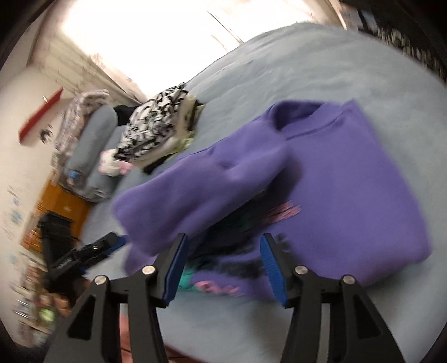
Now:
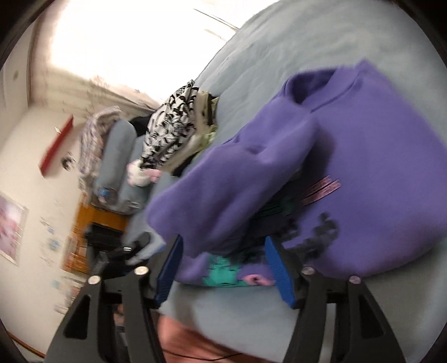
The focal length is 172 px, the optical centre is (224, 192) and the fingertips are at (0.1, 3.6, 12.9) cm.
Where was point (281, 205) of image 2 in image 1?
[241, 221]
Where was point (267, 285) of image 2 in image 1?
[217, 293]
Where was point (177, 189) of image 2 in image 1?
[147, 187]
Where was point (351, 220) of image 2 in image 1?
[306, 244]
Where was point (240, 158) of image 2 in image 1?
[211, 170]
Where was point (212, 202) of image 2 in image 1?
[177, 206]
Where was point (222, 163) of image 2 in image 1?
[193, 172]
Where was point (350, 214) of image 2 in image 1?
[306, 238]
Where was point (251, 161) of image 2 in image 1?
[220, 175]
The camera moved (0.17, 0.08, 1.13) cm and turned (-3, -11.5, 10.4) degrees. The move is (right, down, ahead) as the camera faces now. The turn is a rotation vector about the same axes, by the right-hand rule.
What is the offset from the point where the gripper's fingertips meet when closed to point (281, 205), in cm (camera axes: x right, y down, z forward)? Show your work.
In image 1: (241, 221)
Lens distortion: small
Without the rotation = (241, 221) rotated by (3, 11.5, -10.4) degrees = (281, 206)
Shift in y = 206 - 205 = 1 px, too small to triangulate
Depth ~ 20.9 cm
Right of the camera ~ 7.2 cm
Down from the camera ~ 1.6 cm
Offset = (right, down, depth) - fingertips = (7.2, 1.6, 20.9) - (0.1, 3.6, 12.9) = (7.1, -2.0, 8.0) cm
Between the fingers? no
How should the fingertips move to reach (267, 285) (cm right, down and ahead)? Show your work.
In image 1: (217, 293)
Lens distortion: too large to triangulate
Depth ~ 18.6 cm
Right of the camera ~ 5.3 cm
Down from the camera ~ 11.5 cm
Offset = (right, down, depth) - fingertips = (5.3, 11.5, 18.6) - (0.1, 3.6, 12.9) = (5.2, 7.9, 5.7) cm
Between the fingers? no
